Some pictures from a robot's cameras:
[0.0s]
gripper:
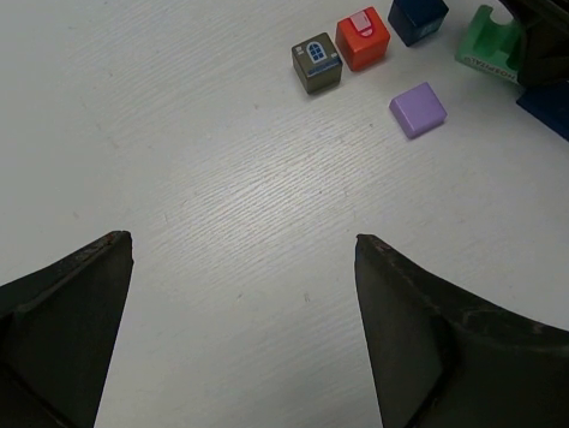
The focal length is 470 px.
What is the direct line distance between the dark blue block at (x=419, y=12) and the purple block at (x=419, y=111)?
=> 2.8 inches.
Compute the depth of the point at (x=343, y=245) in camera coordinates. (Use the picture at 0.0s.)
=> 13.8 inches.
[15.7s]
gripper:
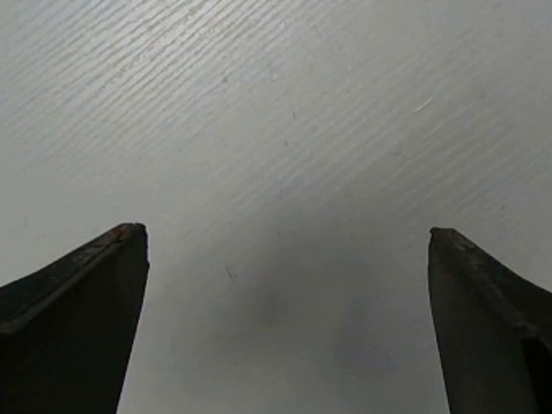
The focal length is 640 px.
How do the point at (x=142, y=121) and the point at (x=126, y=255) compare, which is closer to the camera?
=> The point at (x=126, y=255).
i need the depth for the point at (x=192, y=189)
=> 10.3 inches.
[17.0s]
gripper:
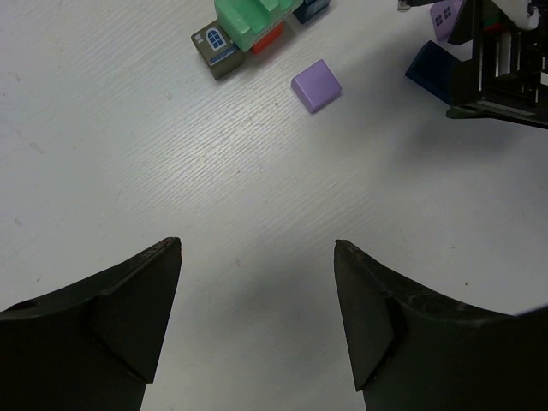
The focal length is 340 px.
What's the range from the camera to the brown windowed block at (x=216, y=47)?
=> 9.9 inches.
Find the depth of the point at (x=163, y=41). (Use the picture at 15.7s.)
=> 9.9 inches.
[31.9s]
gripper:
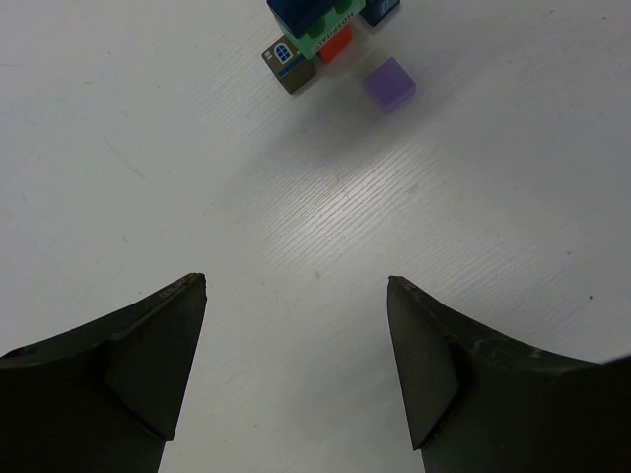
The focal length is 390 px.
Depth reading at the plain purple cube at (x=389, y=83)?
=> 11.7 inches.
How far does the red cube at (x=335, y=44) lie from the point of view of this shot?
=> 12.1 inches.
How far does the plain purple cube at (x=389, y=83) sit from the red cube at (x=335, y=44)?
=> 2.2 inches.
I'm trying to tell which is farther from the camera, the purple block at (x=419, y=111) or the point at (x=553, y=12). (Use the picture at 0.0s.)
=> The purple block at (x=419, y=111).
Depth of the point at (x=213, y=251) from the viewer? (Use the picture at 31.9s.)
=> 13.6 inches.
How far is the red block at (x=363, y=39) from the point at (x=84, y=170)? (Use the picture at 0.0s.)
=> 9.4 inches.
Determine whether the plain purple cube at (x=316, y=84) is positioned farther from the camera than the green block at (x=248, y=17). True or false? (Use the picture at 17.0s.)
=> True.
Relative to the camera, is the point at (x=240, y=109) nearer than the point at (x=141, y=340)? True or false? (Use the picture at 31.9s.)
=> False.
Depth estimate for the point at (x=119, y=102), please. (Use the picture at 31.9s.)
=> 14.7 inches.
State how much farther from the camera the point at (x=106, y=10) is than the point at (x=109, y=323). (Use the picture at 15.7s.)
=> 4.8 inches.
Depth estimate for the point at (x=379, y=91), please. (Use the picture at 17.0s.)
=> 11.2 inches.
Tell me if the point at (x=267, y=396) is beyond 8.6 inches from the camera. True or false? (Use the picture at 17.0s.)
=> True.
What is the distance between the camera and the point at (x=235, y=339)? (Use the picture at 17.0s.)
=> 11.5 inches.
